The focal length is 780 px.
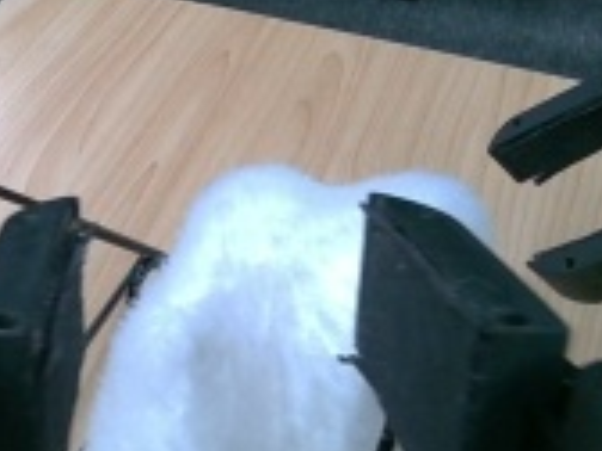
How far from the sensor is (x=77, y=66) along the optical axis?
1.567 feet

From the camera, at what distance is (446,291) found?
0.083 m

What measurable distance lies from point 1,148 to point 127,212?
0.318ft

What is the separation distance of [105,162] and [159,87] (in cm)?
6.4

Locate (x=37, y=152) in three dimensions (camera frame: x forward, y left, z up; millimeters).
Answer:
(436, 154, 43)

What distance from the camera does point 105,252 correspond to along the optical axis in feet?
1.292

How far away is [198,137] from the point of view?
1.444 ft

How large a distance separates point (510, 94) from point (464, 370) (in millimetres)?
395

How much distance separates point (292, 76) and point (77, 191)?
0.473ft

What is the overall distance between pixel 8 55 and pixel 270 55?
172 millimetres

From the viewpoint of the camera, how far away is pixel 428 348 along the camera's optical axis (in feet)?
0.285

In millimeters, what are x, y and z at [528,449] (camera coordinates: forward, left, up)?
(81, -21, -21)

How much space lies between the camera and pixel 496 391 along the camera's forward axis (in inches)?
3.07

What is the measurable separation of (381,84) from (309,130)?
2.07 inches

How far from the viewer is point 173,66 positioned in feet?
1.558

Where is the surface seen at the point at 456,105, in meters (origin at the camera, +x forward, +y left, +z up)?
(0.449, -0.082, 0.066)

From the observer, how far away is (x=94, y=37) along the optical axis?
0.494 meters

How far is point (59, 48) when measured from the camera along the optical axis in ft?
1.605
